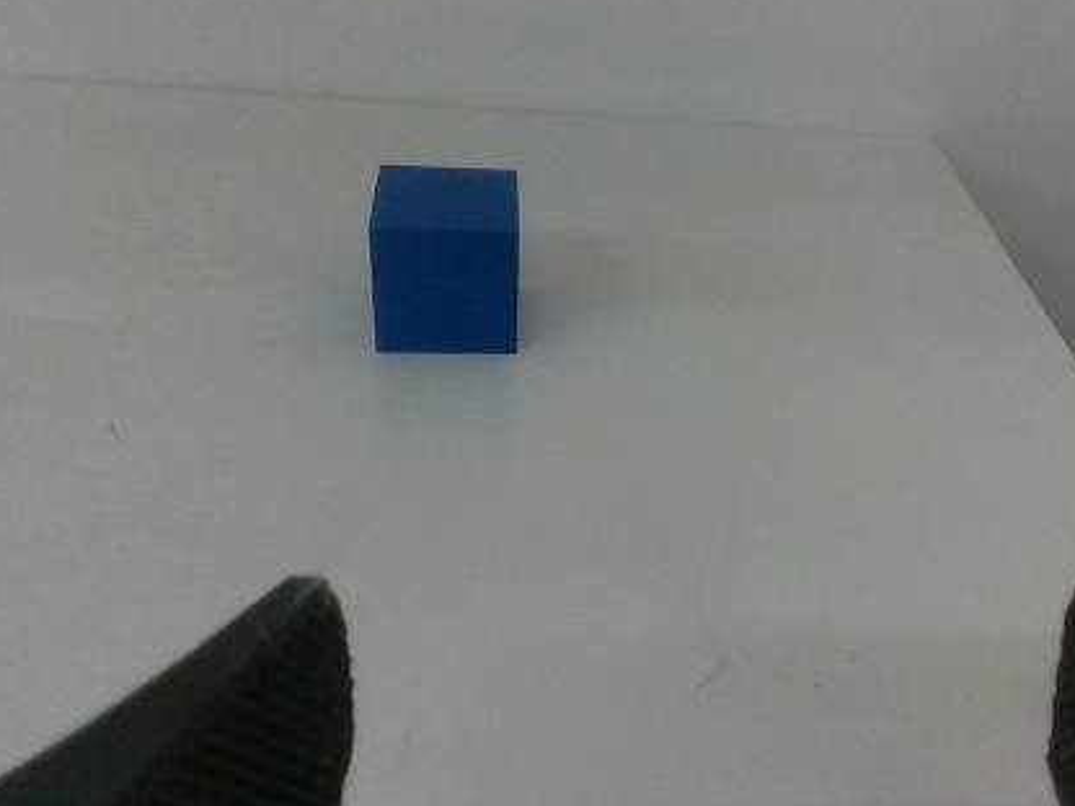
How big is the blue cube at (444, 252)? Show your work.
Physical size ≈ 7.3 cm
Edge pixels: (444, 169), (444, 352)
Apparent size = 352 - 169 = 183 px
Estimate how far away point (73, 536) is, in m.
0.331
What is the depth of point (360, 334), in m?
0.438
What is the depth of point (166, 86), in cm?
63.5
